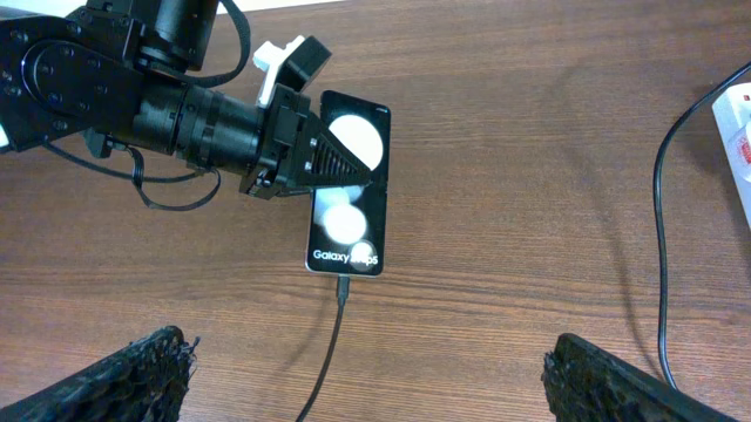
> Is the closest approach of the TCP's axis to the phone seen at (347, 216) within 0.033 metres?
No
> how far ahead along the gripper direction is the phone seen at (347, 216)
Approx. 23.0 centimetres.
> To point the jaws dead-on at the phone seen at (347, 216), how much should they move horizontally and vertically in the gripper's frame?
Left 2.3 centimetres, then down 7.2 centimetres.
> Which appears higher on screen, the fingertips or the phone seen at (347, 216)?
The phone seen at (347, 216).
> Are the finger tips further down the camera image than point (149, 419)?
No.
